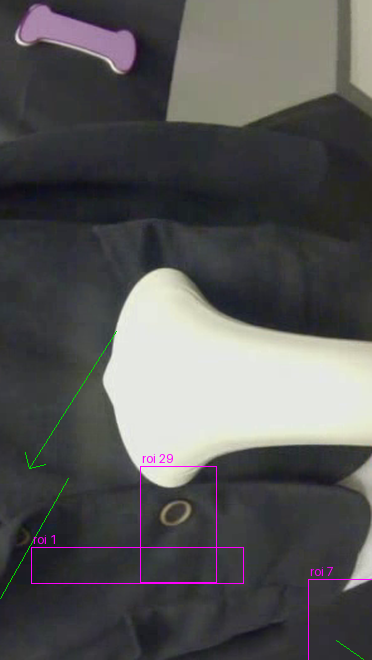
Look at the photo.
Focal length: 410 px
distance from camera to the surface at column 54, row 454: 224 mm
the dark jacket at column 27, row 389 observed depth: 213 mm
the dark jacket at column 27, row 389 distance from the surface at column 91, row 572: 146 mm
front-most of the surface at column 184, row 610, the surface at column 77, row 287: the surface at column 77, row 287
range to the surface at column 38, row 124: 617 mm
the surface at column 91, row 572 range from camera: 249 mm
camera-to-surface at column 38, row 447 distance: 220 mm
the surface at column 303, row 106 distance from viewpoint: 245 mm
